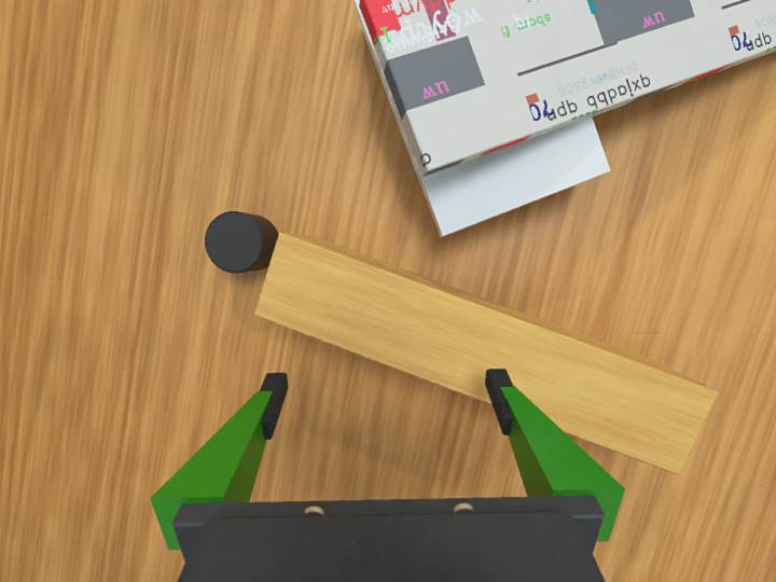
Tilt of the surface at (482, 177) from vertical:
90 degrees
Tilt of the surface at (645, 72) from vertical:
74 degrees
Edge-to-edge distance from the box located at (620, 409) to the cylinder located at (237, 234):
1.4 cm
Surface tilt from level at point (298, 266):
0 degrees
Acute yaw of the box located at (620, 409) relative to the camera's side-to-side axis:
20 degrees
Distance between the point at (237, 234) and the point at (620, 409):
18.8 cm
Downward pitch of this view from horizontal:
82 degrees
